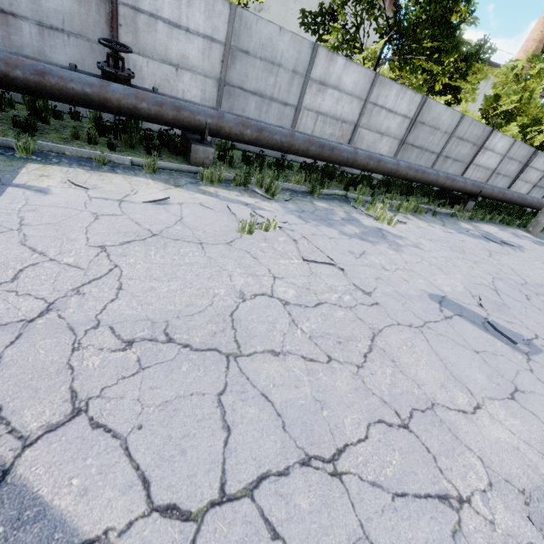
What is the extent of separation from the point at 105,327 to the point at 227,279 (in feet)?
4.53

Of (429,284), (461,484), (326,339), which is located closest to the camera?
(461,484)

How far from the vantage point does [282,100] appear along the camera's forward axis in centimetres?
959

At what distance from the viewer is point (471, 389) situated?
2.87 m

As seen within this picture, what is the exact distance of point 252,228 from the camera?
4.41m

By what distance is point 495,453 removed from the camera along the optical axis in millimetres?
2301

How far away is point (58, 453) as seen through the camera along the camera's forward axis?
4.99 ft

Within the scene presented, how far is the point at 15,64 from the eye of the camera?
4719 millimetres

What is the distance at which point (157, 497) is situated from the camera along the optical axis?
58.3 inches

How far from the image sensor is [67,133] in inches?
243

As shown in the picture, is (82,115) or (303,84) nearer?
(82,115)

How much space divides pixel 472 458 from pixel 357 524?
4.09 ft

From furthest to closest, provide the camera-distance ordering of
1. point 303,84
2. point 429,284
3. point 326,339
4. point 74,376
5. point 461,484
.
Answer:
point 303,84 → point 429,284 → point 326,339 → point 461,484 → point 74,376

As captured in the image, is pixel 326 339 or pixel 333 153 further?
pixel 333 153

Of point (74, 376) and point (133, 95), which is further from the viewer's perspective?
point (133, 95)

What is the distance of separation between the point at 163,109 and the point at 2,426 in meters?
6.23

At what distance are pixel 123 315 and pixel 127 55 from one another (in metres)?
8.35

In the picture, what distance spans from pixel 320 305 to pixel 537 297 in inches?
221

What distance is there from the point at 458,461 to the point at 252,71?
10.5 metres

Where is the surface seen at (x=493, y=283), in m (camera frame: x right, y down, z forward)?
(4.67, 0.24, 5.74)

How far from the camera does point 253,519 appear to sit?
1515 millimetres

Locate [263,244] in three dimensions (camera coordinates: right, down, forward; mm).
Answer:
(-142, -438, 4312)

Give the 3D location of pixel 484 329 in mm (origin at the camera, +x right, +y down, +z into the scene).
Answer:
(3143, 847, 4016)
